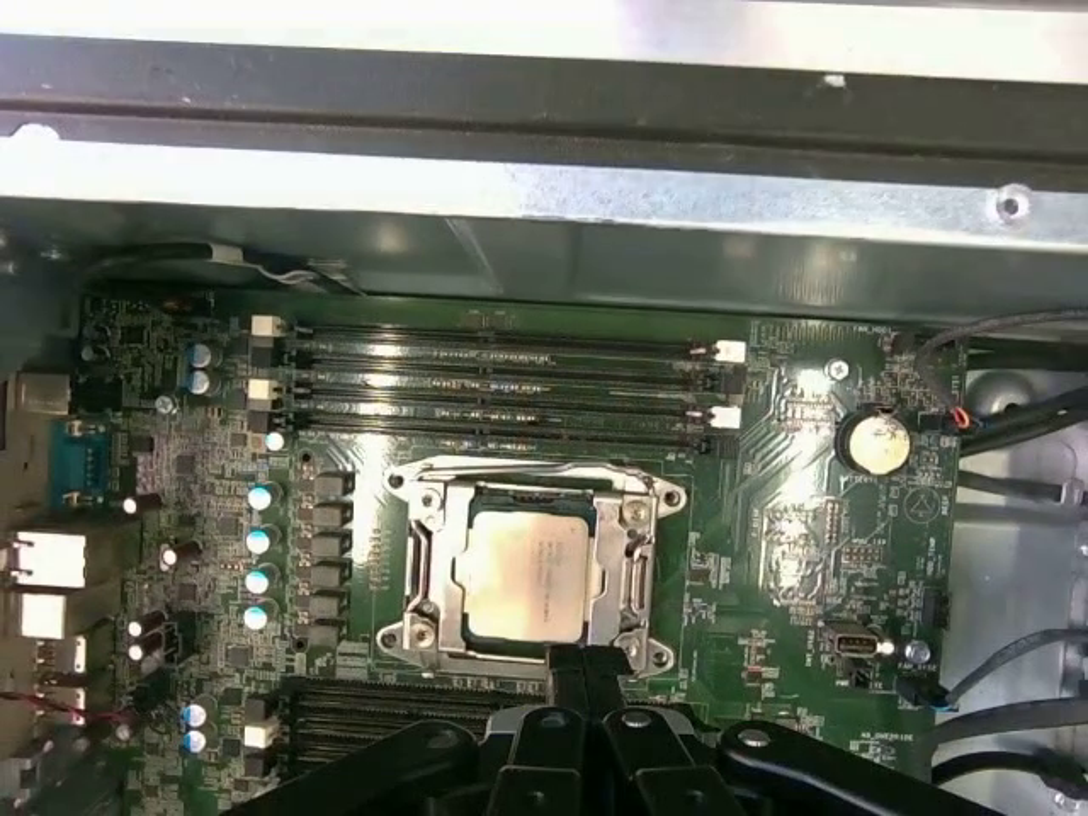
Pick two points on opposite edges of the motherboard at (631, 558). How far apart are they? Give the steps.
Real size ≈ 28.4 cm
Endpoints: (141, 552), (948, 563)
Size in the image = √((948 - 141)² + (563 - 552)²) = 807 px
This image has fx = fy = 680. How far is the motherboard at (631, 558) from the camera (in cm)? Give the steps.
Depth = focal length × real size / size in the image = 680 × 28.4 / 807 = 23.9 cm
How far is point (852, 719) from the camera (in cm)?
23.4
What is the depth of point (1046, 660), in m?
0.245
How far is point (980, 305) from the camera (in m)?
0.186
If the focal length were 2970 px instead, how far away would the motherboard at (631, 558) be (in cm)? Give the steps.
Depth = focal length × real size / size in the image = 2970 × 28.4 / 807 = 104.5 cm
